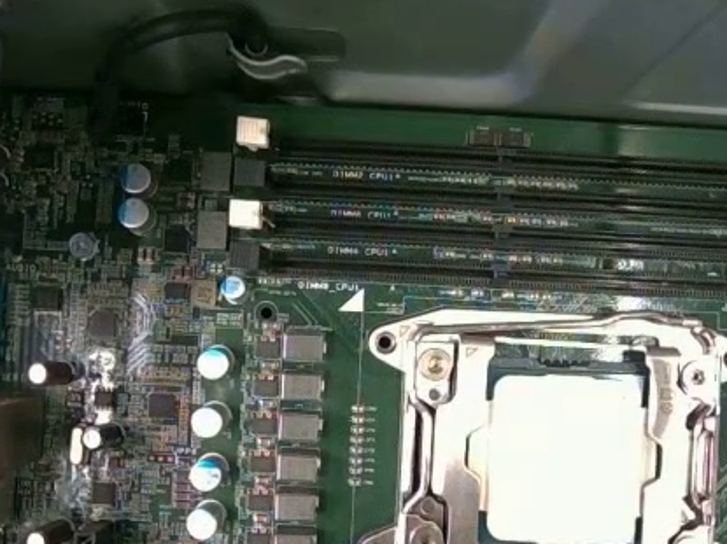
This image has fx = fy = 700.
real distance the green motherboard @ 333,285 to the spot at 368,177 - 0.030 m.
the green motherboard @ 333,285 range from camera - 0.185 m.
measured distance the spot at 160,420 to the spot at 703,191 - 0.158 m.
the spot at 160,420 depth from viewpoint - 0.181 m.
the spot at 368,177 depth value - 0.187 m.
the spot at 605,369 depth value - 0.180 m.
